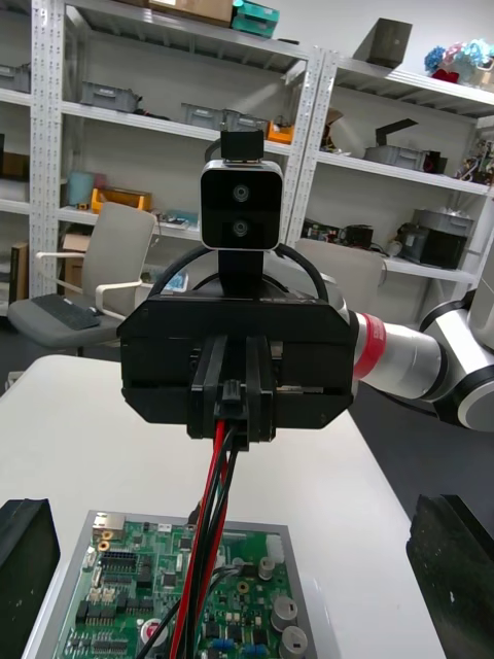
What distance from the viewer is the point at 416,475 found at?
1.937 m

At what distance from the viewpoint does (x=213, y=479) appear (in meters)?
0.125

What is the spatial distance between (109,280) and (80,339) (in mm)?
346

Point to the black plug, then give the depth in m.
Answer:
(236, 396), 0.139 m

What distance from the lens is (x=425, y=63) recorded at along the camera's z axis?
101.67 inches

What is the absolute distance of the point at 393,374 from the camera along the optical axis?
395 millimetres

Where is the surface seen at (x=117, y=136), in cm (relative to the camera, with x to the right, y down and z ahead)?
(-86.0, -131.3, 274.5)

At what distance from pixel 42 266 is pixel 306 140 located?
169.1cm

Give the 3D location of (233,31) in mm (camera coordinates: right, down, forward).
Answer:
(-58, -1658, 2230)

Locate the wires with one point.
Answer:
[212, 485]

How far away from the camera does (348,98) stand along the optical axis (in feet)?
8.986

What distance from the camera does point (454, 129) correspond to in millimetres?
2837

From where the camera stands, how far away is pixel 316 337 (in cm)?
19.5

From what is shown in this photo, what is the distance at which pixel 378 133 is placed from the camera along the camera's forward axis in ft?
8.992

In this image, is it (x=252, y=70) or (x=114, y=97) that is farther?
(x=252, y=70)

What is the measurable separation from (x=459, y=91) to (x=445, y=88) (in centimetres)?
9.0

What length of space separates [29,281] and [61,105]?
104.6 centimetres

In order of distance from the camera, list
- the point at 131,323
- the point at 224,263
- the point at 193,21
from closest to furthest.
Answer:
the point at 131,323
the point at 224,263
the point at 193,21

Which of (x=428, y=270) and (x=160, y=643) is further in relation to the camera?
(x=428, y=270)
